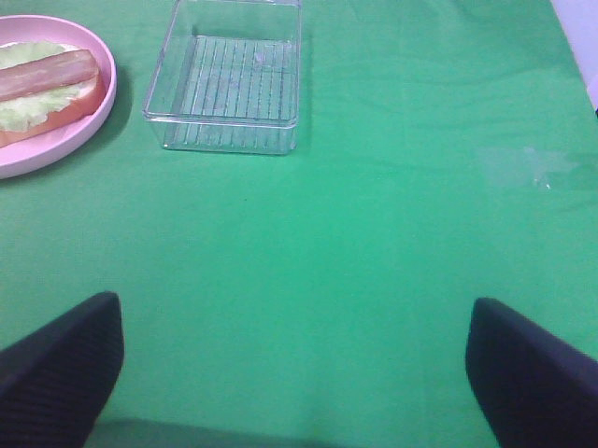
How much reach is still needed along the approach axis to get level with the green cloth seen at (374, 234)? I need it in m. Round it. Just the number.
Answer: 0.26
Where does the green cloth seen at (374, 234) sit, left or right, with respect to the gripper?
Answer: right
